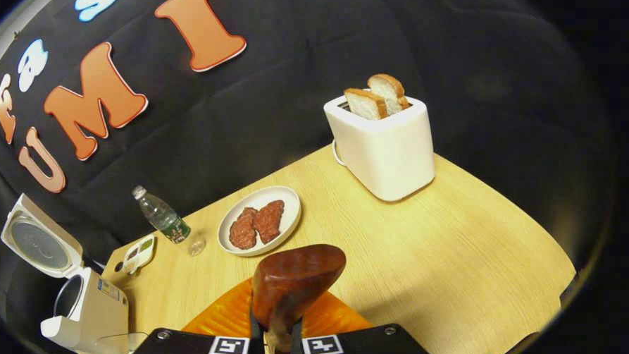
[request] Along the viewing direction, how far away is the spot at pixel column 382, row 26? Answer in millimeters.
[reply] 552
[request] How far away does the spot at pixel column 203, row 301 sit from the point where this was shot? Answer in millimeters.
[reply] 321
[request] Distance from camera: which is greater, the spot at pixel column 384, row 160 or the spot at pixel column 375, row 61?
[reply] spot at pixel column 375, row 61
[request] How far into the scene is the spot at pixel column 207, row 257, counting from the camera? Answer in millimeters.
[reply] 433
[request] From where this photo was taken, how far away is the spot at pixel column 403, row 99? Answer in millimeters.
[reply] 311
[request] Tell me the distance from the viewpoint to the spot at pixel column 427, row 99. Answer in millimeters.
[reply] 669
